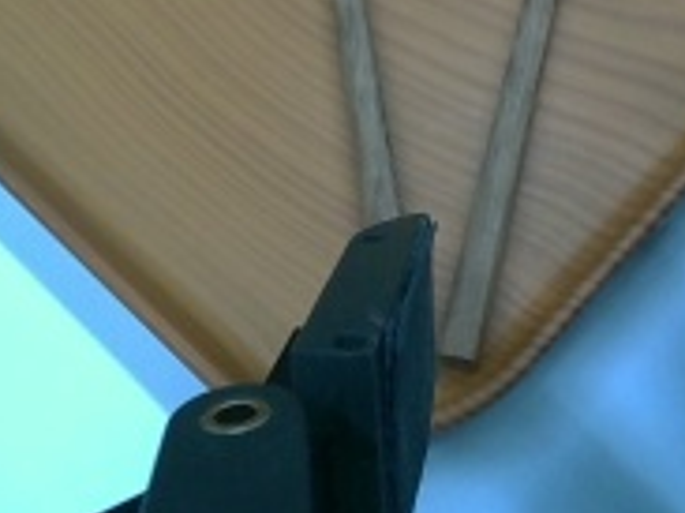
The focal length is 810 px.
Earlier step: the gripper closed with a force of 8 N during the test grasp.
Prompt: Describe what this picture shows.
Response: A dark gripper finger reaches over a wood-grain tray with a rounded corner, on which two thin greyish sticks are lying.

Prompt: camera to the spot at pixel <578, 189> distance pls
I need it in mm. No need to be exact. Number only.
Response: 148

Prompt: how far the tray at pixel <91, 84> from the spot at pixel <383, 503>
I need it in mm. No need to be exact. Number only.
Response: 126

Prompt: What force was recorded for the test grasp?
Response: The test grasp force was 8 N.

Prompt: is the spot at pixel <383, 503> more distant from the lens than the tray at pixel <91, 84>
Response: no

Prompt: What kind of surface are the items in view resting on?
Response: A brown wood-grain tray

